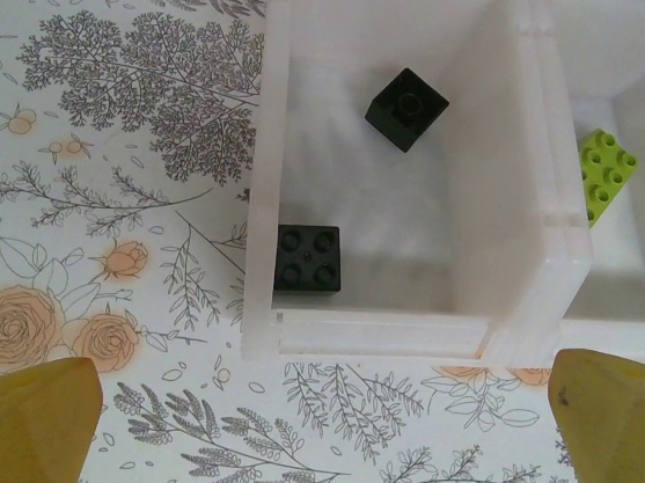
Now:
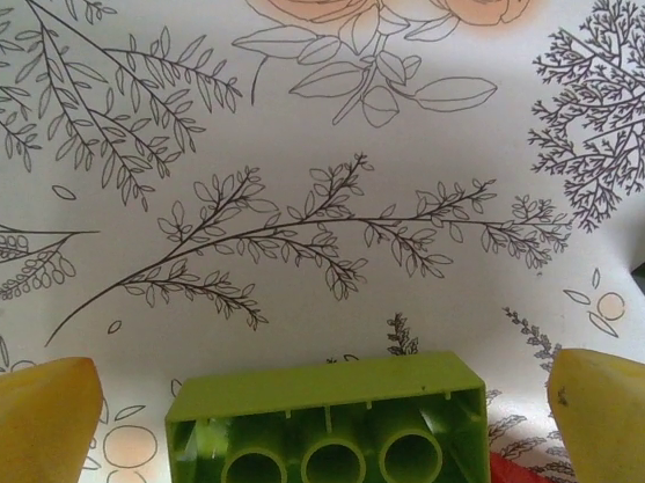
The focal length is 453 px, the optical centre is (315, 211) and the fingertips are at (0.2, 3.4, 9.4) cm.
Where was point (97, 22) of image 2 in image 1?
[362, 366]
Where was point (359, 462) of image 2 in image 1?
out of view
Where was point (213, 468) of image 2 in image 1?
out of view
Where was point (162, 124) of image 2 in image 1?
[386, 419]
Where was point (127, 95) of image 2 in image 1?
[371, 403]
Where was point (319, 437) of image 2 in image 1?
out of view
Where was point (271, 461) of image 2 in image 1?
out of view
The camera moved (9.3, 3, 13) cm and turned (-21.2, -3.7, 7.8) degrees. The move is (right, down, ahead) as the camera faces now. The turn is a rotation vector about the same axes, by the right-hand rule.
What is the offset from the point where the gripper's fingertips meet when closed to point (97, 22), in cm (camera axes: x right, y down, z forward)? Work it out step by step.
In image 1: (362, 366)
Lens distortion: small
Without the rotation = (362, 366) rotated by (21.2, 3.7, -7.8) degrees = (398, 184)
Shift in x = 398 − 97 = 301 px
Pixels from centre = 398 − 315 = 83 px
Depth = (focal length × move right − pixels from centre × move ahead) ÷ shift = (453 × 9.3 − 83 × 13) ÷ 301 = (4212.9 − 1079) ÷ 301 = 3133.9 ÷ 301 = 10.4 cm
Right of the camera = (x − centre x) × depth ÷ focal length = (97 − 315) × 10.4 ÷ 453 = -5.0 cm
Down from the camera = (y − centre y) × depth ÷ focal length = (22 − 211) × 10.4 ÷ 453 = -4.3 cm
Offset = (right, down, depth) − fingertips = (-5.0, -4.3, 10.4) − (0.2, 3.4, 9.4) = (-5.2, -7.7, 1.0) cm
If I closed now, would that point be between the fingertips? no
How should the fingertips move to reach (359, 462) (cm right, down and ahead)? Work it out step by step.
In image 1: out of view, so can't triangulate
Depth ≈ 9.4 cm
Right of the camera = (x − centre x) × depth ÷ focal length = (359 − 315) × 9.4 ÷ 453 = 0.9 cm
Down from the camera = (y − centre y) × depth ÷ focal length = (462 − 211) × 9.4 ÷ 453 = 5.2 cm
Offset = (right, down, depth) − fingertips = (0.9, 5.2, 9.4) − (0.2, 3.4, 9.4) = (0.7, 1.8, 0.0) cm
If I closed now, would that point be between the fingertips? maybe
